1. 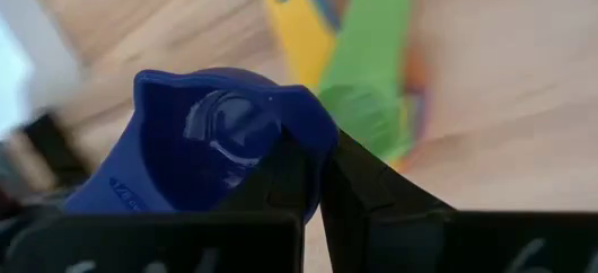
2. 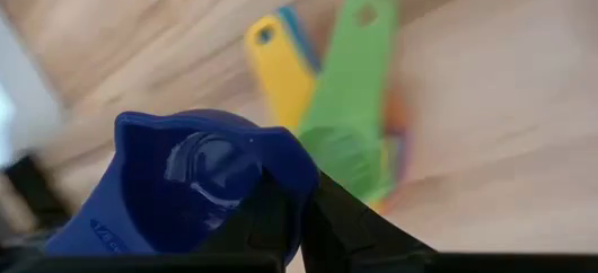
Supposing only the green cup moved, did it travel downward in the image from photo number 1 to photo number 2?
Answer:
Yes
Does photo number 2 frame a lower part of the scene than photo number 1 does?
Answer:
No
